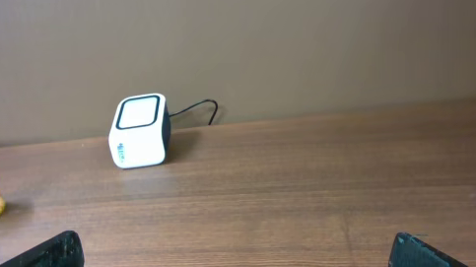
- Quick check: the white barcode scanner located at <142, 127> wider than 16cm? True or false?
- false
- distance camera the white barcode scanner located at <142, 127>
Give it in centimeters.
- 52cm
